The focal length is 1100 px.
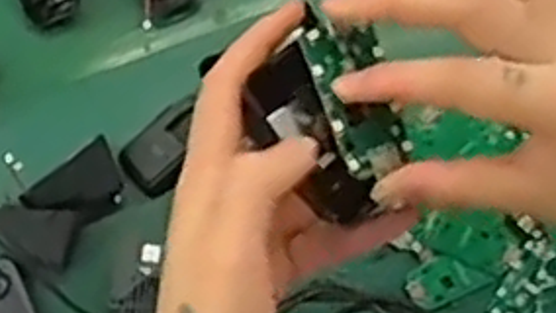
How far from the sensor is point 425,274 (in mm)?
747

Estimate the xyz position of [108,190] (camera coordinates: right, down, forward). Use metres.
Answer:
(-0.112, 0.023, 0.723)

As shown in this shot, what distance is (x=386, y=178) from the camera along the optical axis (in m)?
0.414

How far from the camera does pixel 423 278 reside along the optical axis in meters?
0.747

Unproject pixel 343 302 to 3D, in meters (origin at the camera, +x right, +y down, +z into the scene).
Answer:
(0.040, 0.091, 0.691)

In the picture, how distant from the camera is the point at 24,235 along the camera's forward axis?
69.4 centimetres

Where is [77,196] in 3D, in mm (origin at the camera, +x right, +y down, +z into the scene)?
(-133, 26, 719)

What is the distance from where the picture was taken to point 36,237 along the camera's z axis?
27.23 inches

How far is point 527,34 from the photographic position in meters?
0.400

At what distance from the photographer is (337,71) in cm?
42.2

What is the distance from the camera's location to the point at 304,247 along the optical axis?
0.443 m

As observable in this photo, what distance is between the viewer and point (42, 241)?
691 millimetres
